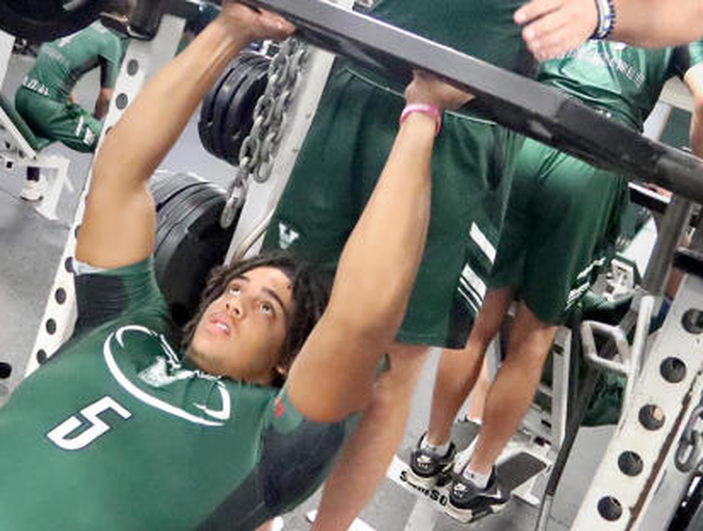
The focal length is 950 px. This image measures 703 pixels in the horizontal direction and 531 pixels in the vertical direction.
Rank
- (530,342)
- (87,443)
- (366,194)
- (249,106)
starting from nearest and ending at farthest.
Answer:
1. (87,443)
2. (366,194)
3. (249,106)
4. (530,342)

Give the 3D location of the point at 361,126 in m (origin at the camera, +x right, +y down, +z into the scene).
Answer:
(0.01, -0.21, 1.44)

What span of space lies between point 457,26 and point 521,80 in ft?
1.53

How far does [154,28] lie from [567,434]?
122cm

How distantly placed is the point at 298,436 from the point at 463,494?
1.30 meters

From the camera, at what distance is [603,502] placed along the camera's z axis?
1.30m

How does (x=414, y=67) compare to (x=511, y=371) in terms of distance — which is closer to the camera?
(x=414, y=67)

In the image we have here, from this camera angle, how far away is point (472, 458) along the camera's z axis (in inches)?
93.9

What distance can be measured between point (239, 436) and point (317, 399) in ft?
0.32

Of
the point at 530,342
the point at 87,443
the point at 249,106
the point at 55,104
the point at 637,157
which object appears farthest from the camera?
the point at 55,104

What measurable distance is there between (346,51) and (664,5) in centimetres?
45

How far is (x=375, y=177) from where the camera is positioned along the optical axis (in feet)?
4.70

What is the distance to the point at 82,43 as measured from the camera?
3781 mm

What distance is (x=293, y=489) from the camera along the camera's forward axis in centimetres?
111

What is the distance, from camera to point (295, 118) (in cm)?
161

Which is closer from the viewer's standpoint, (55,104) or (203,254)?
(203,254)

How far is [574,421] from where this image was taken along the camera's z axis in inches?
83.7

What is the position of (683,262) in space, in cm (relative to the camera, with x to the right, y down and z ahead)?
(37, -1, 118)

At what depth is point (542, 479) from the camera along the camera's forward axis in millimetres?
3649

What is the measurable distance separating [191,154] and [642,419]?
654 cm

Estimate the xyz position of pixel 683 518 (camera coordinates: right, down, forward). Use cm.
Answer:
(41, 32, 134)

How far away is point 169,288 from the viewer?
5.01 ft

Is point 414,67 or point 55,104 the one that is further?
point 55,104
